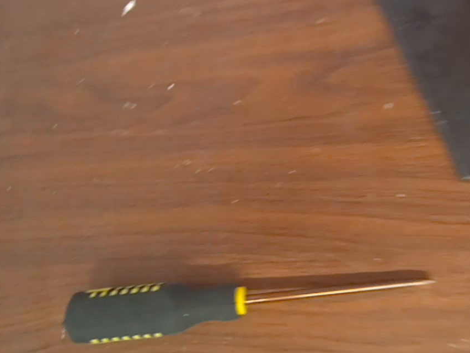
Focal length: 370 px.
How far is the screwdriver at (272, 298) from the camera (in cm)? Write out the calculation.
Real size ≈ 18.9 cm
Opposite edges: (64, 319), (428, 284)
Size in pixels = √((428 - 64)² + (319 - 284)²) = 366 px
Distance = focal length × real size / size in pixels = 370 × 18.9 / 366 = 19.1 cm
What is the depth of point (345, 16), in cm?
22.5
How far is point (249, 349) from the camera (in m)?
0.202
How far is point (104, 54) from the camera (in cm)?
24.8
